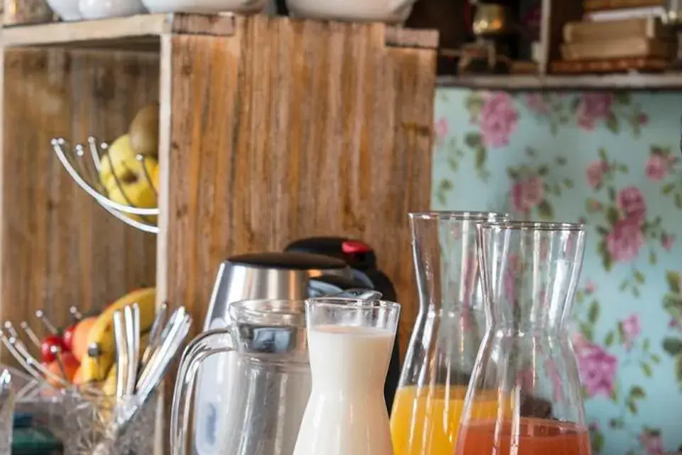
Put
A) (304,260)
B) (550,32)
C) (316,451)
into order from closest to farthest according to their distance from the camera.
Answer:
(316,451)
(304,260)
(550,32)

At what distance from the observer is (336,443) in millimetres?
899

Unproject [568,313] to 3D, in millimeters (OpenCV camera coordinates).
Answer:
(142, 54, 929)

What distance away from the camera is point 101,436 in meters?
1.37

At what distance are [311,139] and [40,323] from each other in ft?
1.69

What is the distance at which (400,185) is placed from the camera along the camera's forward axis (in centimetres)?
165

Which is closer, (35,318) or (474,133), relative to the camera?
(35,318)

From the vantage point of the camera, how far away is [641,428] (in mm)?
2565

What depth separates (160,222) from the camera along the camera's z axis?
4.91ft

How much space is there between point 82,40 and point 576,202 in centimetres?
121

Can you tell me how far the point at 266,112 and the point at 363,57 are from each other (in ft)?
0.45

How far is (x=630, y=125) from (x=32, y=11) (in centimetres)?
105

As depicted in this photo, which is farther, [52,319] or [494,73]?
[494,73]

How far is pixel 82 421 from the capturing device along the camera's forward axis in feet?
4.49

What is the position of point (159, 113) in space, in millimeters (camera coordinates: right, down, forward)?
(-196, -123, 1619)

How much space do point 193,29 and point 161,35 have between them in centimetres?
4

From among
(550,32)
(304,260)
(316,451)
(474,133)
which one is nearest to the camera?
(316,451)

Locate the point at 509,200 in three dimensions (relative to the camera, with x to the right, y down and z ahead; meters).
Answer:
(0.32, -0.05, 2.81)

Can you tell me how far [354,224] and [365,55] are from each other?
0.18 meters

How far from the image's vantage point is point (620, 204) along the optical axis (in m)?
2.57

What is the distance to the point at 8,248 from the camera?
1.84 meters

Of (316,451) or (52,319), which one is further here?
(52,319)

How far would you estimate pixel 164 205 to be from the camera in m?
1.49
